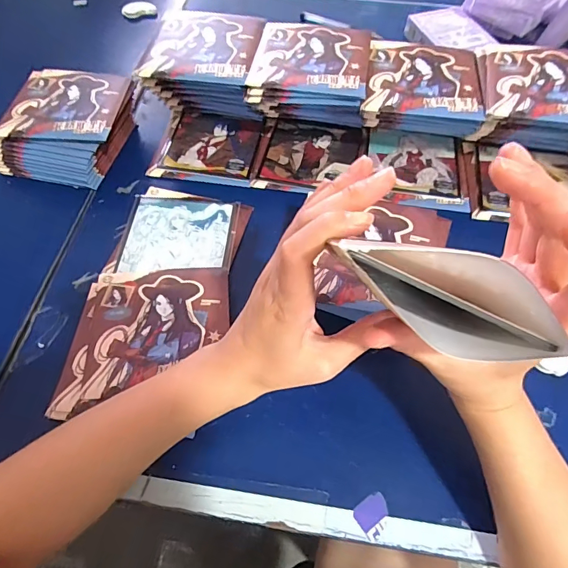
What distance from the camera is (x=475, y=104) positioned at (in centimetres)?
42.1

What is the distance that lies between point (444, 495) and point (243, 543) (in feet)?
2.568

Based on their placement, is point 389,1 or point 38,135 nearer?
point 38,135

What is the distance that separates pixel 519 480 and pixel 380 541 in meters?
0.105

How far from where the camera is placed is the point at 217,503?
0.981ft

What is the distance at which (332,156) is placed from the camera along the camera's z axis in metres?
0.488

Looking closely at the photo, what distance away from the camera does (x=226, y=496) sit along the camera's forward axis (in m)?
0.302

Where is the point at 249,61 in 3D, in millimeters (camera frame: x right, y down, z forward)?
(-38, -236, 446)

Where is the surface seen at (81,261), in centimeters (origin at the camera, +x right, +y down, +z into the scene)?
(-20.7, -2.3, 41.6)

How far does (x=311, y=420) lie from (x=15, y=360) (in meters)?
0.260

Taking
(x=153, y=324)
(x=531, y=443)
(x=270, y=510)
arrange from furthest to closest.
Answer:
(x=153, y=324), (x=270, y=510), (x=531, y=443)

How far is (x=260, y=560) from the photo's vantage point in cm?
90.8

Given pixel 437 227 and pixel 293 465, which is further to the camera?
pixel 437 227

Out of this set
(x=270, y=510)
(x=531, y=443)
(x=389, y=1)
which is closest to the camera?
(x=531, y=443)

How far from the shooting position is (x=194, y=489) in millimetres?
301

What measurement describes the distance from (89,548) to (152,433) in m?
0.903

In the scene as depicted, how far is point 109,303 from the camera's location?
36.0 centimetres

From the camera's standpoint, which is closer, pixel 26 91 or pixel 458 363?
pixel 458 363

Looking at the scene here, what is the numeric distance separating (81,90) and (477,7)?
55.2 cm

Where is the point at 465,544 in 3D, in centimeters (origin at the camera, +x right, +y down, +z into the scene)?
(12.5, 18.1, 29.1)

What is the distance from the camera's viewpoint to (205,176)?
466mm

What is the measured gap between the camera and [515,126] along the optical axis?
446 mm

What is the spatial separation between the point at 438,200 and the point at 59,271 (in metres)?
0.398
